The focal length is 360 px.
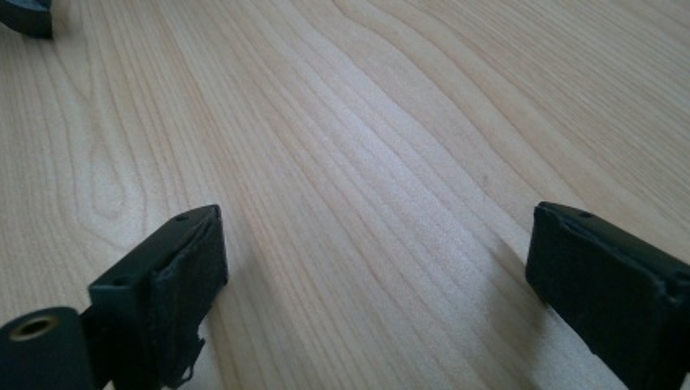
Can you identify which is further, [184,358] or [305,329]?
[305,329]

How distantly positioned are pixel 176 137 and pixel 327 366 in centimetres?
9.0

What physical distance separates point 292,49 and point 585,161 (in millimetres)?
115

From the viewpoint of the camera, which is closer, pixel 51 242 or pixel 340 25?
pixel 51 242

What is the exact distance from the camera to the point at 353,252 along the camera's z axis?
103 mm

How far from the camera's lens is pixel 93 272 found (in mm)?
99

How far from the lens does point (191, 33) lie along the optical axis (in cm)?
14.9

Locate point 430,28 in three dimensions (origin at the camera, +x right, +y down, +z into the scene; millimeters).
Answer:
(37, -71, 150)

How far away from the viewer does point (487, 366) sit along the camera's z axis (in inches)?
3.48

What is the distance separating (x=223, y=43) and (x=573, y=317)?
0.494 feet

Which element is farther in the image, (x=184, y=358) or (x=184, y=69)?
(x=184, y=69)

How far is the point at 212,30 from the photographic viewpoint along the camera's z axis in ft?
0.490

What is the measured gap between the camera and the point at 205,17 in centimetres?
15.4

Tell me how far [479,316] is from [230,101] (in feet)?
0.357

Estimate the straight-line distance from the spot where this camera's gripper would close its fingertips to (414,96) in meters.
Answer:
0.050

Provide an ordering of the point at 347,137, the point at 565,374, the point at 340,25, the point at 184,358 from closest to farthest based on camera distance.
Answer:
1. the point at 184,358
2. the point at 565,374
3. the point at 347,137
4. the point at 340,25

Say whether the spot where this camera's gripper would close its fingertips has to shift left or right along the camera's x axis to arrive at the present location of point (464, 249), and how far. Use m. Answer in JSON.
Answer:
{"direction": "right", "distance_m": 0.026}

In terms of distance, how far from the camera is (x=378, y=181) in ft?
0.374

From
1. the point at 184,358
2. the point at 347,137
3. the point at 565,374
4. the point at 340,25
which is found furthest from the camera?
the point at 340,25

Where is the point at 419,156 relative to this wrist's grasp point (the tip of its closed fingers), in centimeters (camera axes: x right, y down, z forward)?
(1.6, -1.9, 0.6)

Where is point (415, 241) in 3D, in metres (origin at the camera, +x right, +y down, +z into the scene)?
(0.021, 0.014, 0.104)

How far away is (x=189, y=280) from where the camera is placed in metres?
0.067

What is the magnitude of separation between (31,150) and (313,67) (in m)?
0.102

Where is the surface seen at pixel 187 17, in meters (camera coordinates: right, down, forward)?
(-0.068, -0.078, 0.154)

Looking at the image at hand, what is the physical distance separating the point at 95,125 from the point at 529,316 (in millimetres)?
153

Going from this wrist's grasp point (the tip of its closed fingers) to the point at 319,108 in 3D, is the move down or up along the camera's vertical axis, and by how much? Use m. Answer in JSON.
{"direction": "up", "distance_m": 0.038}

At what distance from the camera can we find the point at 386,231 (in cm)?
10.6
